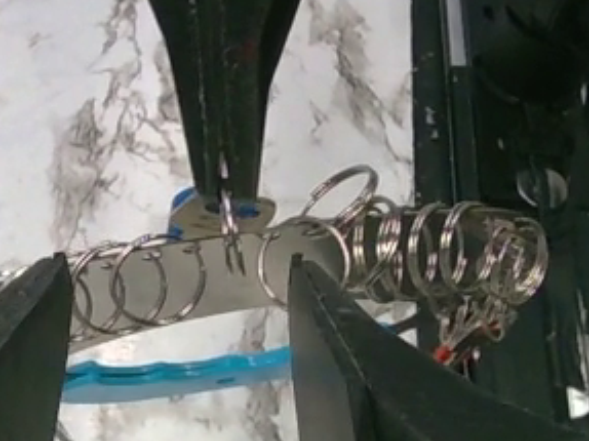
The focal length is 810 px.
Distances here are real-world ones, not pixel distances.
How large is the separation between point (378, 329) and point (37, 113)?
43.2 cm

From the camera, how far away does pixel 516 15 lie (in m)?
0.464

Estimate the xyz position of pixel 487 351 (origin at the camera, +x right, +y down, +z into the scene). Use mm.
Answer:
(102, 70, 448)

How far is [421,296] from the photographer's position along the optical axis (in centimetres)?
19.8

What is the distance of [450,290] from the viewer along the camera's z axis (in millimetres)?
202

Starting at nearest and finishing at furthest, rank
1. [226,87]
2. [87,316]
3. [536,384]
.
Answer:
[226,87] < [87,316] < [536,384]

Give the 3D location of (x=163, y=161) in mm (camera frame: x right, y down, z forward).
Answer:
(-81, -37, 488)

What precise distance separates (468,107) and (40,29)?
29.4 centimetres

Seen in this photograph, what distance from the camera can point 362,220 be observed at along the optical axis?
0.626 ft

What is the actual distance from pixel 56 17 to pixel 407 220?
0.423m

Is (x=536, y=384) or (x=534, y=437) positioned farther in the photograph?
(x=536, y=384)

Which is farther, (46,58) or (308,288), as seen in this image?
(46,58)

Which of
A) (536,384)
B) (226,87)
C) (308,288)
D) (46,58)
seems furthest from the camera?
(46,58)

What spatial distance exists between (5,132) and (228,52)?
37.3 cm

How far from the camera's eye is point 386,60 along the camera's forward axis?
54.9 centimetres

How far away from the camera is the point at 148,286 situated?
0.185 meters

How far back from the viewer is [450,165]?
513 mm

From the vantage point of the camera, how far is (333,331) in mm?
109

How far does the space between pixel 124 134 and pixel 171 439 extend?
0.637 feet

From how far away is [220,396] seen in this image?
416mm

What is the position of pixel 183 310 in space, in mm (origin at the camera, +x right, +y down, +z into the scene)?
(-26, 21, 187)

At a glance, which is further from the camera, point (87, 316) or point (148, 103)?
point (148, 103)

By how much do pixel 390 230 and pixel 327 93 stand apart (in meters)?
0.349
